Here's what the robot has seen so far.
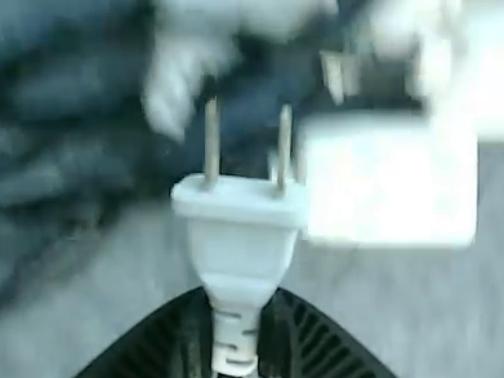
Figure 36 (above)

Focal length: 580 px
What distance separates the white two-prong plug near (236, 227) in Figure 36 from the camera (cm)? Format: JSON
{"estimate_cm": 12.0}
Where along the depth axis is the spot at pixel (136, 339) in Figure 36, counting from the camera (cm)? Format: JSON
{"estimate_cm": 11.1}
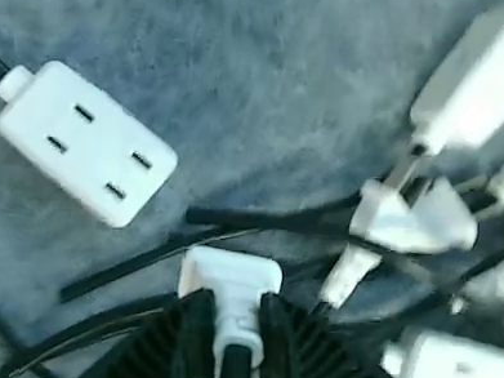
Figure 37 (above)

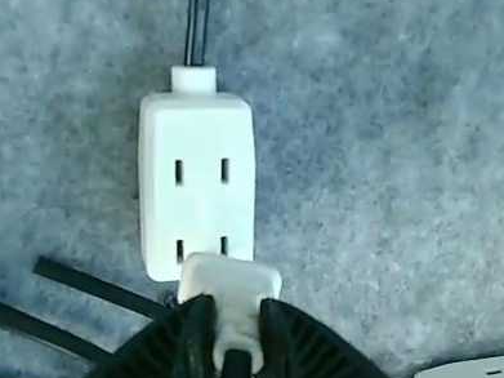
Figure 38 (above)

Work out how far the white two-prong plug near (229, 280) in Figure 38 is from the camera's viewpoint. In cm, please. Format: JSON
{"estimate_cm": 13.4}
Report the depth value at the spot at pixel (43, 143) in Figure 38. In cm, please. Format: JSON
{"estimate_cm": 16.0}
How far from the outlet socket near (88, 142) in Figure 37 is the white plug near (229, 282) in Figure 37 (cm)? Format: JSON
{"estimate_cm": 7.0}
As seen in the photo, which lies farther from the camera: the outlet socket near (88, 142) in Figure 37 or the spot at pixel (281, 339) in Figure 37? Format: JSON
{"estimate": "outlet socket near (88, 142) in Figure 37"}
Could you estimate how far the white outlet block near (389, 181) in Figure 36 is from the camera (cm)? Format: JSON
{"estimate_cm": 15.3}
